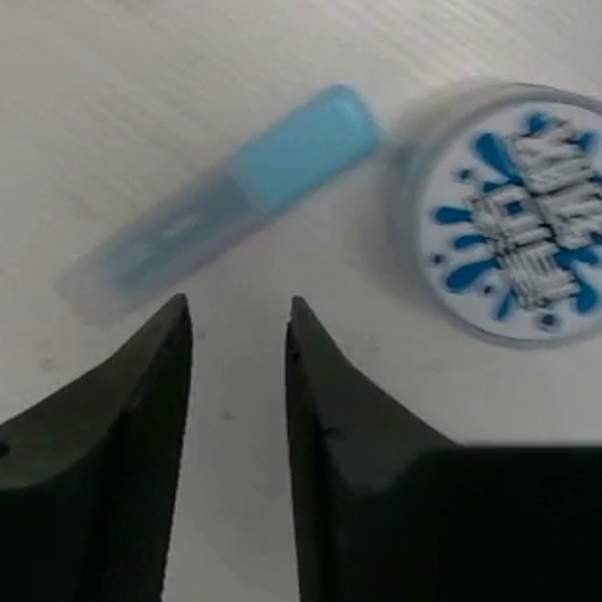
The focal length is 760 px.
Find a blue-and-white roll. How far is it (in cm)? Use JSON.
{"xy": [533, 209], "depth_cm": 17.9}
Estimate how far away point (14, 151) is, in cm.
25.6
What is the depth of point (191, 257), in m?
0.254
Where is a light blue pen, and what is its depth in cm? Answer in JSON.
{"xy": [230, 201], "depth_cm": 23.9}
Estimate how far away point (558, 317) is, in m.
0.184
